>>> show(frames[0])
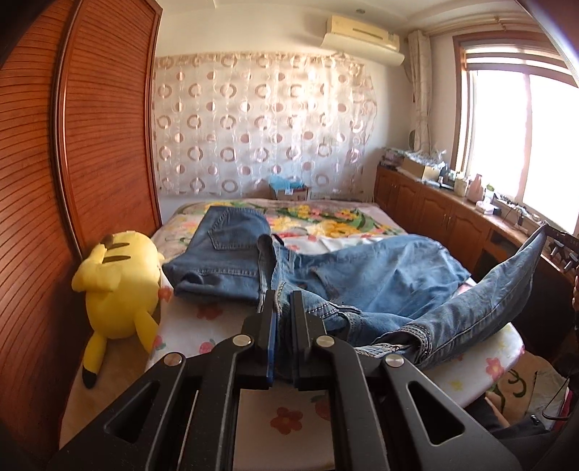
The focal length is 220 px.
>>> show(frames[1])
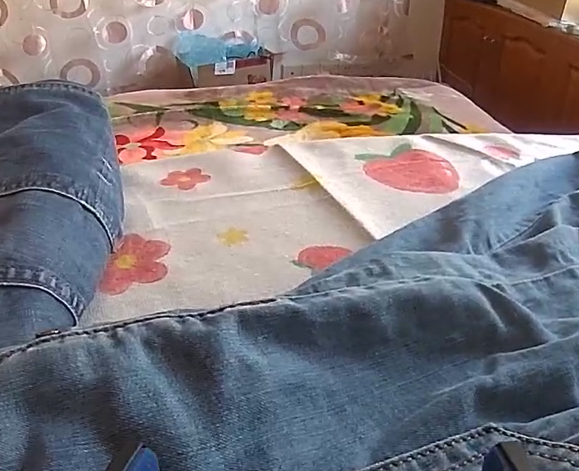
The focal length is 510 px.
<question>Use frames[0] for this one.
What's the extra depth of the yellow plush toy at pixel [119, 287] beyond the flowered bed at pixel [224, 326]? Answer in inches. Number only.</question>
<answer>4.3</answer>
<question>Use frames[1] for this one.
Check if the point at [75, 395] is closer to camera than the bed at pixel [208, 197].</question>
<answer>Yes</answer>
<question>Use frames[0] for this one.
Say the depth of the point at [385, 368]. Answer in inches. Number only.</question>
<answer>2.4</answer>
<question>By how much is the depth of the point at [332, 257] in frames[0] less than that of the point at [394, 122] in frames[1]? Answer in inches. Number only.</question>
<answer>32.8</answer>
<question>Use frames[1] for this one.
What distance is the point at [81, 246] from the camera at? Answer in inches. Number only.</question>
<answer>9.7</answer>
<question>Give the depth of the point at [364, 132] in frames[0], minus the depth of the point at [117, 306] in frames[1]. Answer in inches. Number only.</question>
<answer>69.0</answer>
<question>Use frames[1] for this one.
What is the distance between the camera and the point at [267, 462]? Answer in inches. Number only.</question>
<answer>5.4</answer>
